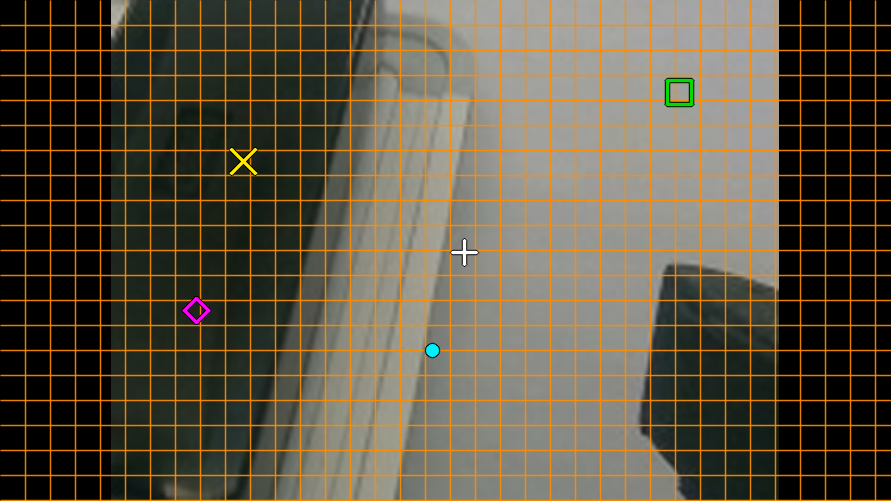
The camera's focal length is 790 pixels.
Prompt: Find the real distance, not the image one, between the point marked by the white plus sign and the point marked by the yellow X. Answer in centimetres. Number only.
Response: 5.6

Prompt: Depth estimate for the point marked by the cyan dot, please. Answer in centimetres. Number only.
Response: 15.9

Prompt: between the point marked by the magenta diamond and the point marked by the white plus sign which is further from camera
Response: point marked by the white plus sign

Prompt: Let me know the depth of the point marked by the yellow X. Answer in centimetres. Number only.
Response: 13.9

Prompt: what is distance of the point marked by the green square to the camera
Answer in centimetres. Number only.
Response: 21.3

